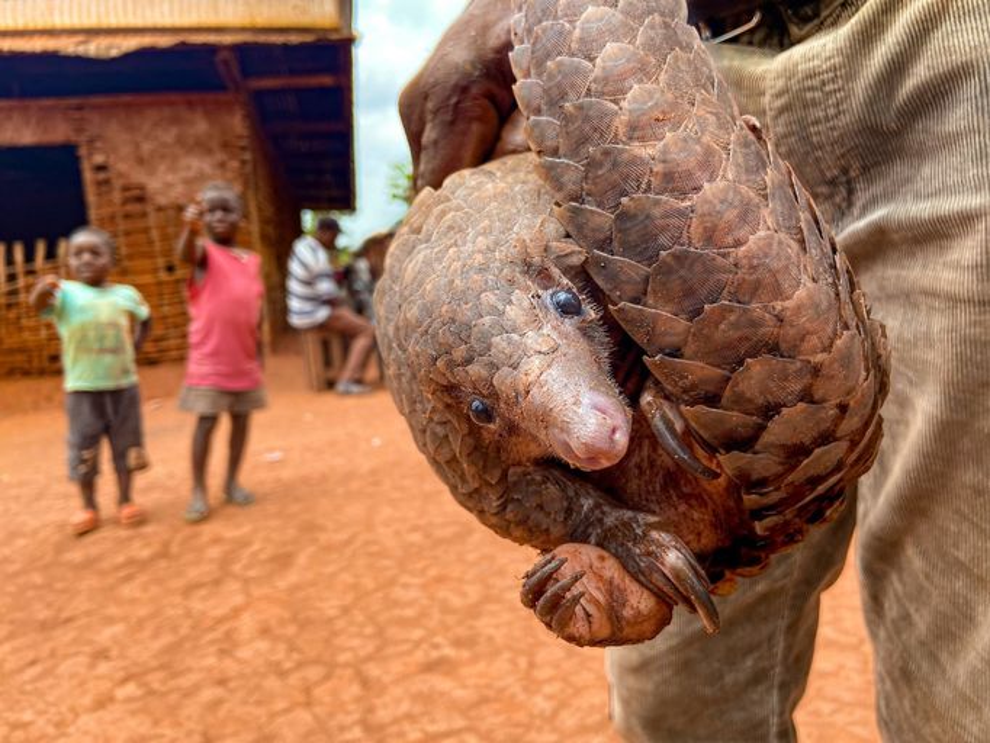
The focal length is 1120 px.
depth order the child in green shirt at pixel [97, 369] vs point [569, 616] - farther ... the child in green shirt at pixel [97, 369]
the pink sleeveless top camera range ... 3.81 metres
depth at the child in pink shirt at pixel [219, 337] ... 3.78 metres
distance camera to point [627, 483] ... 1.61 metres
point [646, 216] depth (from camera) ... 1.52 metres
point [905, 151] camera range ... 1.72 metres
